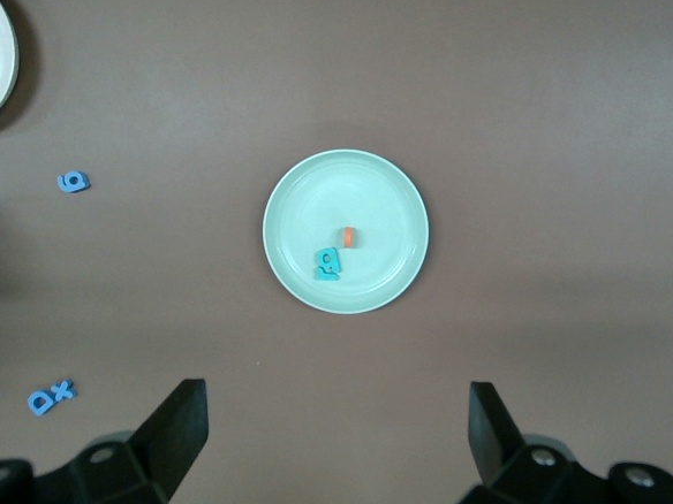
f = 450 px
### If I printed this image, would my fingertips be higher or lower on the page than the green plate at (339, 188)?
lower

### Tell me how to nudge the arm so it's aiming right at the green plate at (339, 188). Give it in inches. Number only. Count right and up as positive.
[-1.0, 2.6]

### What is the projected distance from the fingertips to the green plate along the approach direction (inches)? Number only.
15.4

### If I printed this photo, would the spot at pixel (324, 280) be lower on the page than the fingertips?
no

